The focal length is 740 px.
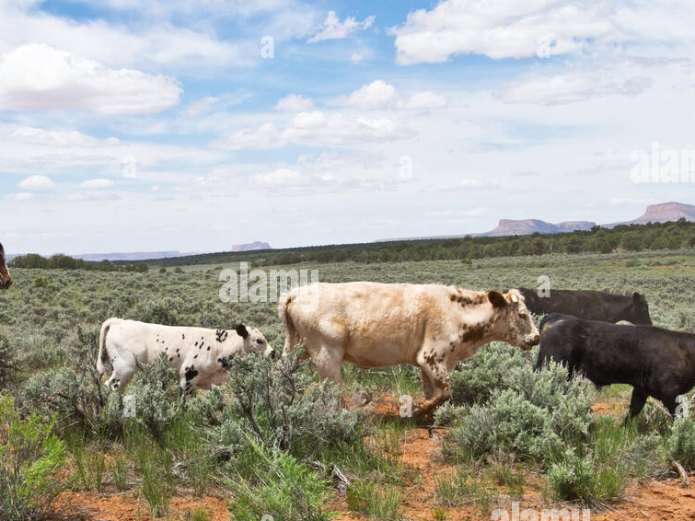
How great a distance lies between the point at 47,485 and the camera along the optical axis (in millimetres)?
5609

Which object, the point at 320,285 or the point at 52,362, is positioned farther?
the point at 52,362

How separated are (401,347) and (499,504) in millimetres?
3205

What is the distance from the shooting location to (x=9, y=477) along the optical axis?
5.19 metres

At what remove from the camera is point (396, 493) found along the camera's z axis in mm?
6077

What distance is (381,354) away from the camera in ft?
30.1

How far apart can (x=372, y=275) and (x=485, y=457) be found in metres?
43.6

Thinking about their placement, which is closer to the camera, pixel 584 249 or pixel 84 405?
pixel 84 405

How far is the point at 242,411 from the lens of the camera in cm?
723

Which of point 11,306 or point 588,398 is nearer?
point 588,398

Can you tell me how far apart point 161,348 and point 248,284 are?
2456cm

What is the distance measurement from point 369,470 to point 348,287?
9.59 feet

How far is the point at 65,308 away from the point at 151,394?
18.9 metres

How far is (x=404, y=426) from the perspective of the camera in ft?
28.8

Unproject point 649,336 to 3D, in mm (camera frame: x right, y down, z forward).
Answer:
(3760, 980, 9644)

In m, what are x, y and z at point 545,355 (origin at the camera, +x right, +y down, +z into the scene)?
(2.55, 1.26, 9.82)

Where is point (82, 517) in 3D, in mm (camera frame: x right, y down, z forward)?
(-2096, 2036, 5497)

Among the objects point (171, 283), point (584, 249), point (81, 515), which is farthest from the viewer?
point (584, 249)

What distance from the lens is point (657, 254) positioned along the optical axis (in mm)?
72215

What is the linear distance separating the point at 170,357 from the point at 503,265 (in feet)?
194

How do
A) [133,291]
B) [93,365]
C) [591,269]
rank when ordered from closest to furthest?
[93,365] < [133,291] < [591,269]

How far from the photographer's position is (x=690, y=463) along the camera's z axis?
7.48m

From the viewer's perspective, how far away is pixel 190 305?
23908 millimetres
